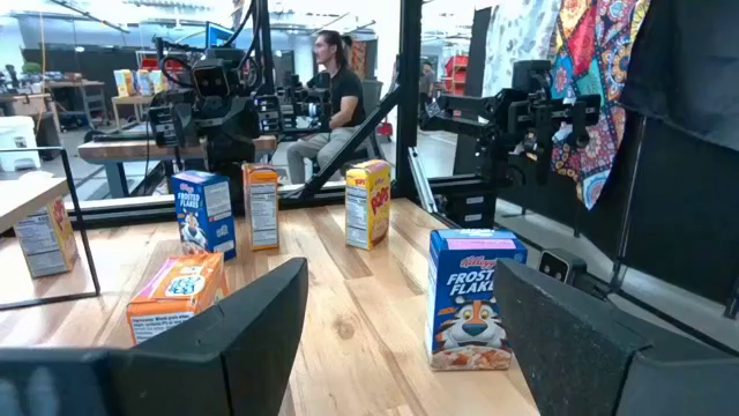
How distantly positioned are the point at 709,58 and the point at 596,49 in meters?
0.657

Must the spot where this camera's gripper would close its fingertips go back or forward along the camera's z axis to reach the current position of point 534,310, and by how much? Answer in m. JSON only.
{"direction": "back", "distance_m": 0.025}

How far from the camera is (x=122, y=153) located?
1.524m

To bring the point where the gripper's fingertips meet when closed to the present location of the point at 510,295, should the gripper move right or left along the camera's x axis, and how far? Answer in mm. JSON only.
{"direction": "right", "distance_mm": 26}

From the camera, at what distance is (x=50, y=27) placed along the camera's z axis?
3.655 metres

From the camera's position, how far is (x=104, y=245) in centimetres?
59.1

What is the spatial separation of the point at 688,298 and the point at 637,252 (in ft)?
0.994

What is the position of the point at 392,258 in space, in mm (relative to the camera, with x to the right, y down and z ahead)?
(30, 70, 554)

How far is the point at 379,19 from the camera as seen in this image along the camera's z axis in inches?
145.38

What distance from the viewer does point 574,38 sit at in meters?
2.335

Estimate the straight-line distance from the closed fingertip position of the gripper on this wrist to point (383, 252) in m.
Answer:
0.468

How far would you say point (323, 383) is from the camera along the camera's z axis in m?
0.325

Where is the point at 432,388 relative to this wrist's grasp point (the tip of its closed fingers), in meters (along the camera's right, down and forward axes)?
(0.042, 0.134, 0.211)

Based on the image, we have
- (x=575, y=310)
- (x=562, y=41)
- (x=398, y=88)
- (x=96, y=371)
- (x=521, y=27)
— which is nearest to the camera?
(x=96, y=371)

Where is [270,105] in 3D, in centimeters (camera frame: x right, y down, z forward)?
(-14.9, -15.6, 55.2)

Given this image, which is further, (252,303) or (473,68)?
(473,68)

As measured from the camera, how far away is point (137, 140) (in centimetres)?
163.5

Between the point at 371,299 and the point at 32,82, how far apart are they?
197.63 inches

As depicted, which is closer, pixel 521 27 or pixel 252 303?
pixel 252 303

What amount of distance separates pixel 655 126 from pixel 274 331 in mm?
2363

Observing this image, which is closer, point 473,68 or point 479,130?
point 479,130

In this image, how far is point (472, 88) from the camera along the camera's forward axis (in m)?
3.576

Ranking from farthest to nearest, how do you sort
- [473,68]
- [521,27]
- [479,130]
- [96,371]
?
[473,68] → [521,27] → [479,130] → [96,371]

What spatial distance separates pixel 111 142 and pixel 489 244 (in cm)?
180.5

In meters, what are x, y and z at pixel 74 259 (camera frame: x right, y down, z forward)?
(-0.424, 0.069, 0.527)

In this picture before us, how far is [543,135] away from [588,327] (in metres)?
0.743

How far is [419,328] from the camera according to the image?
39.9cm
